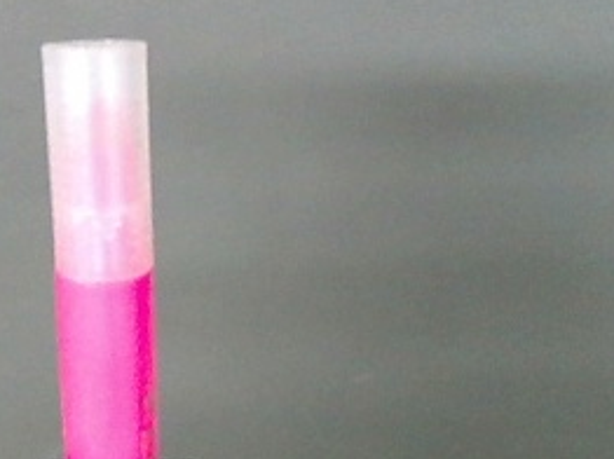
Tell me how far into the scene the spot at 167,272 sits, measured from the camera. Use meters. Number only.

0.416

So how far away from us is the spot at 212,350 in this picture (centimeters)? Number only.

43.1

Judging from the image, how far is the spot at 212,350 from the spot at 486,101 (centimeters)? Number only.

16.7

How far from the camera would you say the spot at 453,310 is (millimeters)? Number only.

437

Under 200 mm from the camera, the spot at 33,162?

No.

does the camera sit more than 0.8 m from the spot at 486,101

No.

